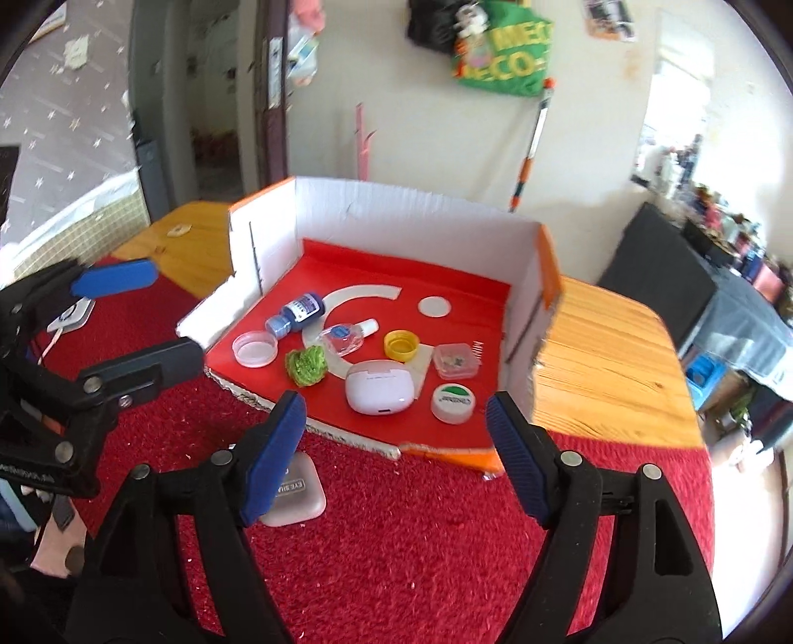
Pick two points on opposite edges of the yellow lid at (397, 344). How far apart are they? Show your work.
Real size ≈ 3.2 cm
Opposite edges: (383, 340), (417, 350)
Apparent size = sqrt((417 - 383)^2 + (350 - 340)^2) = 35 px
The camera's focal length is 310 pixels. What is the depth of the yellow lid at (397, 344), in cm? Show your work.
Distance = focal length * real size / apparent size = 310 * 3.2 / 35 = 28.3 cm
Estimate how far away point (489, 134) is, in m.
1.044
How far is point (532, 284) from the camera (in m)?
0.261
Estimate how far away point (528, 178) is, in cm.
108.7
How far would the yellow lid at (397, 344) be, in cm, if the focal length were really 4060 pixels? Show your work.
Distance = focal length * real size / apparent size = 4060 * 3.2 / 35 = 371.2 cm
